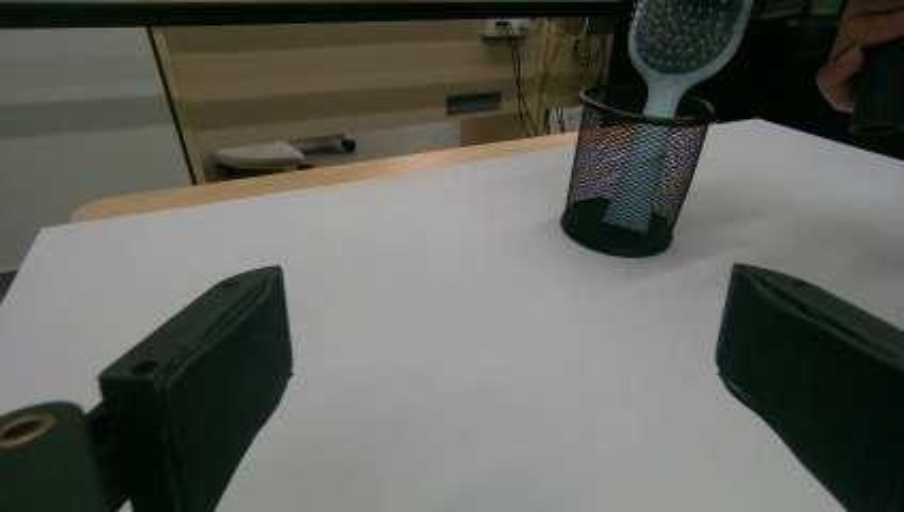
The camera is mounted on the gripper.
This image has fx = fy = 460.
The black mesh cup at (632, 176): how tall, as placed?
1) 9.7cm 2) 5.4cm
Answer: 1) 9.7cm
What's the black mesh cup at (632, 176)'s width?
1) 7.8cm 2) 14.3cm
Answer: 1) 7.8cm
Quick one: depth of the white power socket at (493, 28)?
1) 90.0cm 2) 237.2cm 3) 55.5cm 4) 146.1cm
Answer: 4) 146.1cm
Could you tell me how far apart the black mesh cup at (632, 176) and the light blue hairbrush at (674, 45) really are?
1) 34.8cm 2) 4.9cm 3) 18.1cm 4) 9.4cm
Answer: 4) 9.4cm
